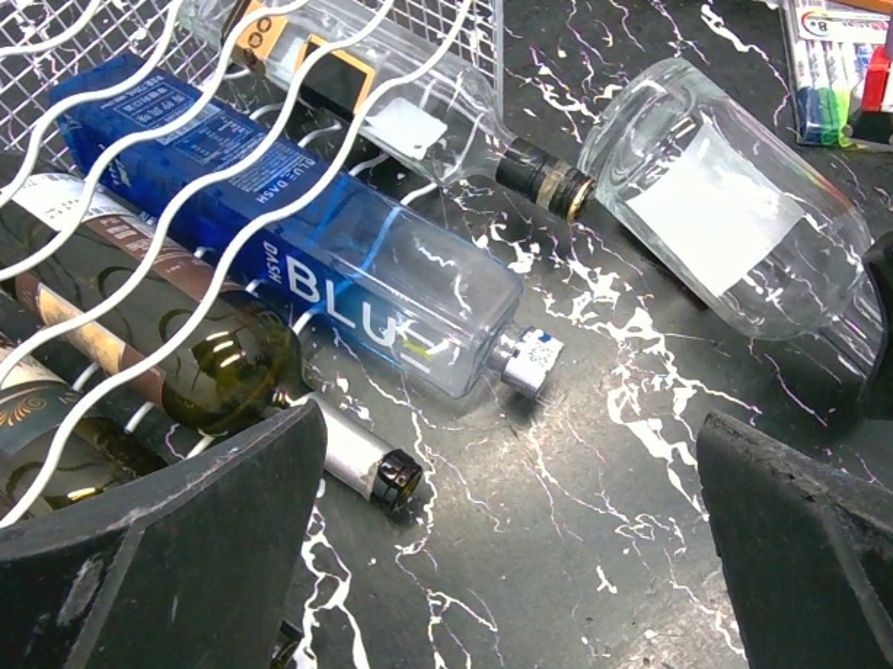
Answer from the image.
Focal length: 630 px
Scanning the photo from the right edge inward, does the dark bottle @ (x=104, y=461) show up later than the blue bottle @ (x=412, y=293)?
Answer: yes
In standard pixel coordinates, does the dark bottle @ (x=104, y=461) have a smaller x-coordinate than the blue bottle @ (x=412, y=293)?
Answer: yes
Ranked by vertical place in the image, with rank 1 nearest the top edge, which of the wine bottle @ (x=426, y=134) or the blue bottle @ (x=412, y=293) has the lower-numbered rank?
Answer: the wine bottle
Trimming the image upward from its lower edge, which of the dark bottle @ (x=104, y=461) or the blue bottle @ (x=412, y=293) is the first to be trimmed off?
Answer: the dark bottle
